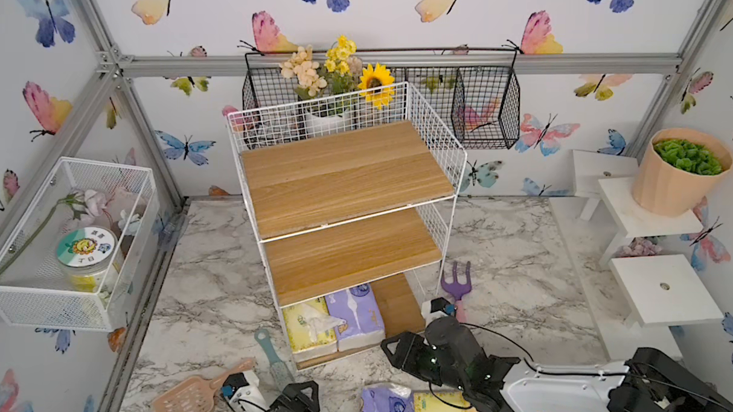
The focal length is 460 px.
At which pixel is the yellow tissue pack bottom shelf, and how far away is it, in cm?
(311, 324), 90.9 cm
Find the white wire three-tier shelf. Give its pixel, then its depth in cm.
(355, 190), 67.2 cm
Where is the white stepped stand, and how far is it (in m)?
(629, 306), 0.854 m
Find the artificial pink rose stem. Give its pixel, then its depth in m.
(118, 208), 0.800 m
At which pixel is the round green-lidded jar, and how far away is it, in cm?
(85, 253), 65.9 cm
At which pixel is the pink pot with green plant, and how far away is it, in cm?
(677, 171), 79.2 cm
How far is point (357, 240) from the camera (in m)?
0.820
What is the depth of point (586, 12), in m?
0.895
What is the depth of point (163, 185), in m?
1.190
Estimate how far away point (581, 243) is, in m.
1.127
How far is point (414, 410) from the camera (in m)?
0.831
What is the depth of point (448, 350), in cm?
68.4
